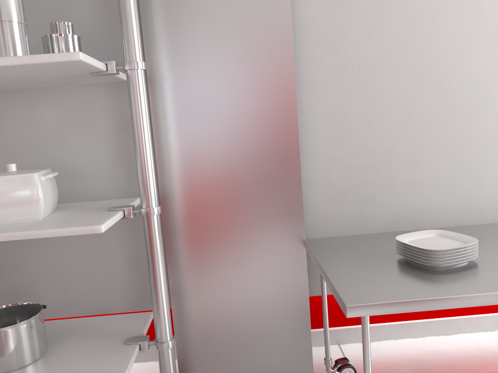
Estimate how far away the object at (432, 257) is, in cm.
148.2
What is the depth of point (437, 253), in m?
1.47
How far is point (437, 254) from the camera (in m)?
1.47
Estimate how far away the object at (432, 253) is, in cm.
148.0
